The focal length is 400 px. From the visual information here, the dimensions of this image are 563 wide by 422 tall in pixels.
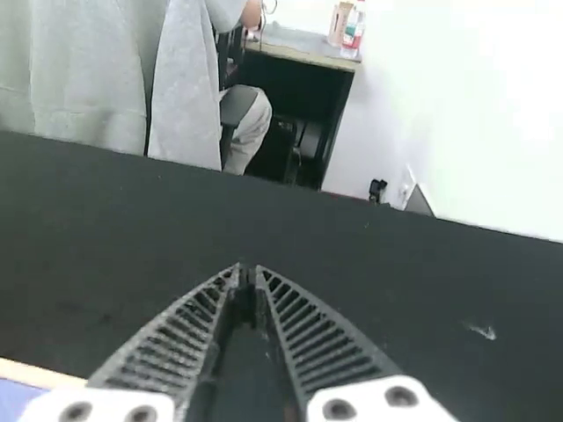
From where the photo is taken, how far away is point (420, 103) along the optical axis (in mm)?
1242

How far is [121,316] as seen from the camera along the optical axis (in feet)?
0.86

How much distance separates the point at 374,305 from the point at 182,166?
24.8cm

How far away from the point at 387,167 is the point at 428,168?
0.29 m

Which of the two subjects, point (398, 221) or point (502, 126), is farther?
point (502, 126)

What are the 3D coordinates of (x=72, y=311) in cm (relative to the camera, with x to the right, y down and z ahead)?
(-13.2, 6.9, 26.1)

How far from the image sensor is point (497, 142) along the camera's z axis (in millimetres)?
843

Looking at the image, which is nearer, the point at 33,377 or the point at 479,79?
the point at 33,377

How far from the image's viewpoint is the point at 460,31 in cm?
105.9

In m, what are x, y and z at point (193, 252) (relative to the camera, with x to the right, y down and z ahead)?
(-0.067, 0.039, 0.323)

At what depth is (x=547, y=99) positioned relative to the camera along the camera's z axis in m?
0.72

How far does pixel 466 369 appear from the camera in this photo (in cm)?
27.1

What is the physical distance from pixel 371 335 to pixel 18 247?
268 mm

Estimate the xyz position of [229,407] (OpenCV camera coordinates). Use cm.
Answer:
(-2.6, 11.3, 22.4)

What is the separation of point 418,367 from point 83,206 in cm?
29.7

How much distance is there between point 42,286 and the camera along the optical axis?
27.4 cm

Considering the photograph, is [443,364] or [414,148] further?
[414,148]

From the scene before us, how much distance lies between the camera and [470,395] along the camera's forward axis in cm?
25.5

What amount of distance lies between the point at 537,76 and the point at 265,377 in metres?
0.80

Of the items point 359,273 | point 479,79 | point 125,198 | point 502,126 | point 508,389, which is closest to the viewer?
point 508,389

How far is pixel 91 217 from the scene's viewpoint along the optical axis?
342 mm

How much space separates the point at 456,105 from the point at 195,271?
947 millimetres

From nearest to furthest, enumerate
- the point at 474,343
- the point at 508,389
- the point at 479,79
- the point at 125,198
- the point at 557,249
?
the point at 508,389 < the point at 474,343 < the point at 125,198 < the point at 557,249 < the point at 479,79
